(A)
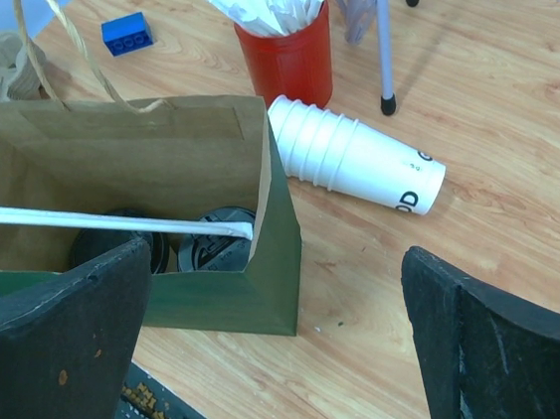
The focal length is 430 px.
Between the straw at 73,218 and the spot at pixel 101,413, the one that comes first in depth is the spot at pixel 101,413.
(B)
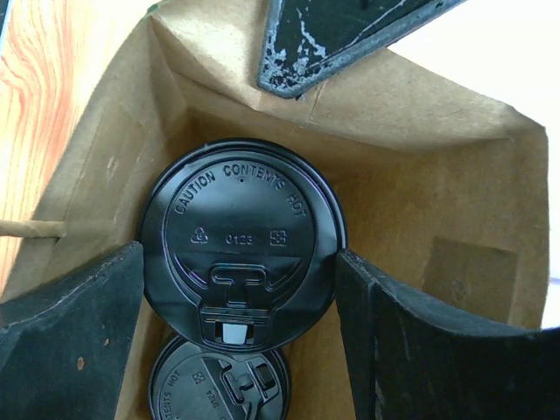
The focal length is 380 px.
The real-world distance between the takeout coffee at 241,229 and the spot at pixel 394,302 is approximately 69 mm.
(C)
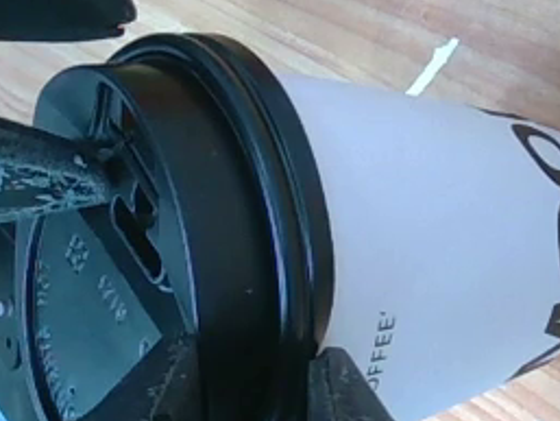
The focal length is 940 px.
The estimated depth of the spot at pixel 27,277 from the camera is 196 mm.
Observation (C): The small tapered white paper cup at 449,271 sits 167 mm from the camera.
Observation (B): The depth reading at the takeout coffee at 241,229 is 142 mm.
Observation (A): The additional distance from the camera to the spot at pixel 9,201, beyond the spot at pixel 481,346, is 246 mm.
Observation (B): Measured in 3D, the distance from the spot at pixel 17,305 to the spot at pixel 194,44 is 85 mm.
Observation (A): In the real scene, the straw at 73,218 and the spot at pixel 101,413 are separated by 224 mm, point to point.
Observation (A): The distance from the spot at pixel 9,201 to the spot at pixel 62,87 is 377 mm.
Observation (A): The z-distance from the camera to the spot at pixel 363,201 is 512 mm.
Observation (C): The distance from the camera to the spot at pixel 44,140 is 164 mm.
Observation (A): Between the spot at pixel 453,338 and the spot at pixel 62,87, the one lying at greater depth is the spot at pixel 62,87.
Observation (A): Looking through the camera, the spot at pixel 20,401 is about 80 mm away.
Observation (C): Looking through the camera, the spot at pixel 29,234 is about 193 mm away.
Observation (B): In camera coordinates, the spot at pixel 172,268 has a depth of 141 mm.
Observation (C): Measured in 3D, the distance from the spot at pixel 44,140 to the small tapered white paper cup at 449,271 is 75 mm.
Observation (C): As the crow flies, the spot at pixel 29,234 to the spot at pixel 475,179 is 91 mm.
